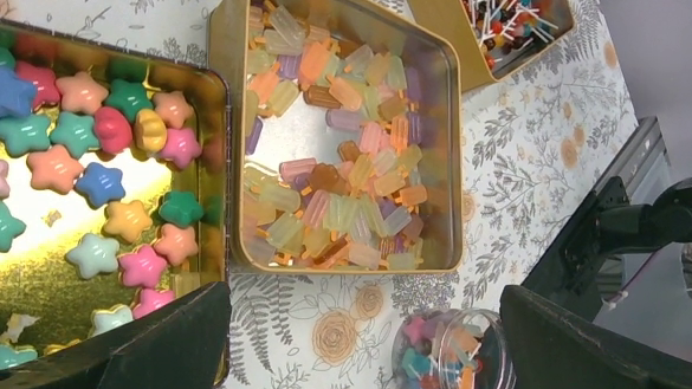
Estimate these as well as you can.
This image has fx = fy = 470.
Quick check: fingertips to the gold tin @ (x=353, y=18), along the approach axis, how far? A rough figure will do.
25 cm.

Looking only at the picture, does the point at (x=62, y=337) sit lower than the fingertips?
Yes.

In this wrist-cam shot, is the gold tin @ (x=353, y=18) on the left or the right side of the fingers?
Left.

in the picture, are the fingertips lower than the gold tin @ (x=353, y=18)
Yes.

